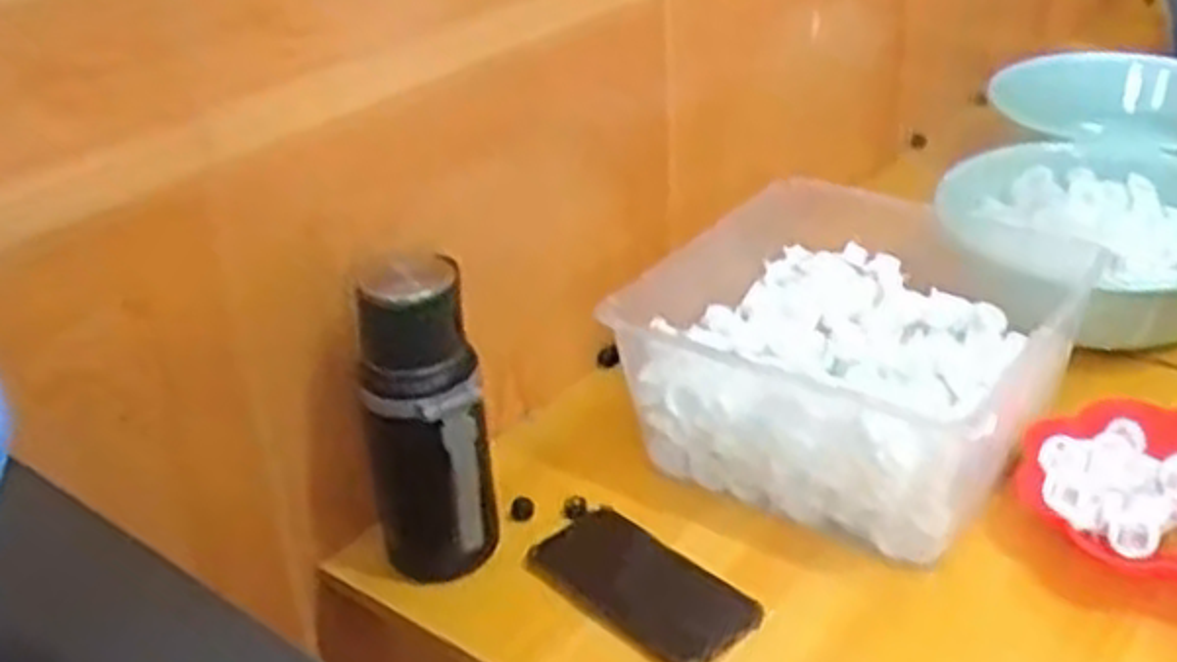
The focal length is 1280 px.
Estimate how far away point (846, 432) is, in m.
0.984
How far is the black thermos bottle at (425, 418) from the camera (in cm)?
86.9
